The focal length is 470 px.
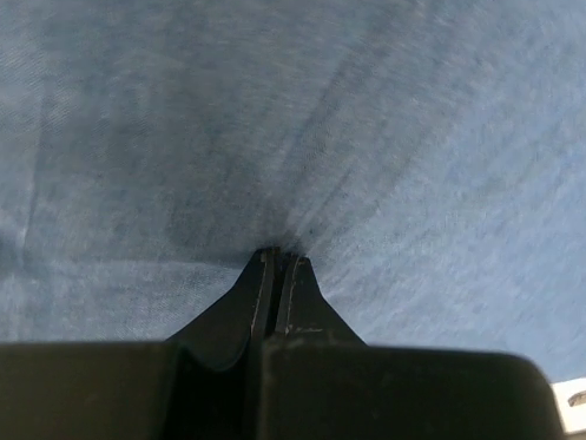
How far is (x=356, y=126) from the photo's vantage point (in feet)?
0.39

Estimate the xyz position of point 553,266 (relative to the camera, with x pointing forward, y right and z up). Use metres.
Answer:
(0.204, 0.116, -0.020)

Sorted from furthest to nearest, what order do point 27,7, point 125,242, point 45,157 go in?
point 125,242 → point 45,157 → point 27,7

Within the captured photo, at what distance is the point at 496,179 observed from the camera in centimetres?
14.9

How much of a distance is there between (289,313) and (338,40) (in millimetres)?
59

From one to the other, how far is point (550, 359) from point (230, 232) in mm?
245

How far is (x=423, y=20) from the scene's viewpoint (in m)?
0.10

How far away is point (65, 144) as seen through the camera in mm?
99

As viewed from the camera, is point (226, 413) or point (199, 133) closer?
point (226, 413)

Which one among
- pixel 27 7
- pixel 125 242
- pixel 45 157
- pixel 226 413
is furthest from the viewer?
pixel 125 242

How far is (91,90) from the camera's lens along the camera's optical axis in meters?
0.09

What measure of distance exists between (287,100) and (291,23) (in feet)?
0.06

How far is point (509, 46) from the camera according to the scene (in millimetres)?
114

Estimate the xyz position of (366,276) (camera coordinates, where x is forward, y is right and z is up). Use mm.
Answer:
(166, 26, -20)

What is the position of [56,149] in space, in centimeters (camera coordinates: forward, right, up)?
(9.9, -5.1, 1.5)

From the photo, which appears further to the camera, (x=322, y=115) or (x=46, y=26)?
(x=322, y=115)

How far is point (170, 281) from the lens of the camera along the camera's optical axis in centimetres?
13.9

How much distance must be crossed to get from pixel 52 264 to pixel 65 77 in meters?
0.05

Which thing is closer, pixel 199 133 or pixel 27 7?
pixel 27 7

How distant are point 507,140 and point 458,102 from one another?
0.089ft

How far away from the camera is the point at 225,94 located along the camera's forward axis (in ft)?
0.33

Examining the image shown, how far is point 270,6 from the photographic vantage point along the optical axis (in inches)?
3.58
